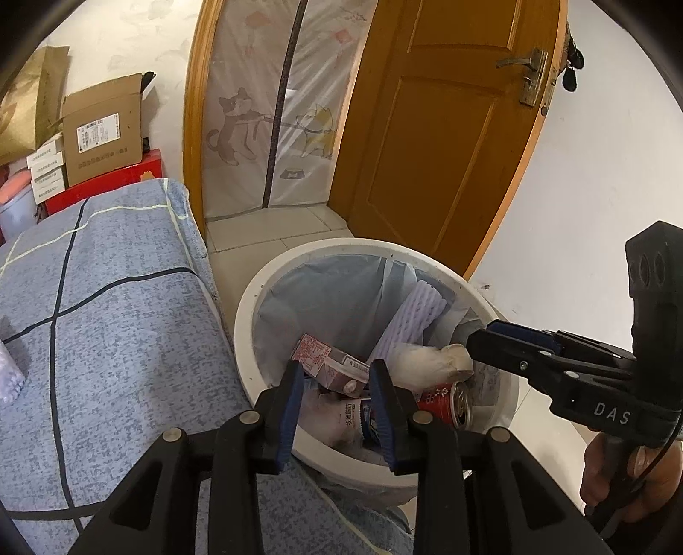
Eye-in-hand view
Prompt: Depth check: which is nearer the camera, point (x=346, y=90) or the small red-and-white printed carton seen at (x=328, y=363)?
Response: The small red-and-white printed carton seen at (x=328, y=363).

Prompt: Depth check: which is nearer the camera, the lilac ribbed foam fruit sleeve seen at (x=410, y=315) or the round white plastic trash bin seen at (x=252, y=308)?
Response: The round white plastic trash bin.

Prompt: Depth check: which is nearer the camera, point (x=159, y=164) or point (x=271, y=409)?
Response: Point (x=271, y=409).

Prompt: Depth check: which is nearer the camera, point (x=500, y=337) or point (x=358, y=80)?
Response: Point (x=500, y=337).

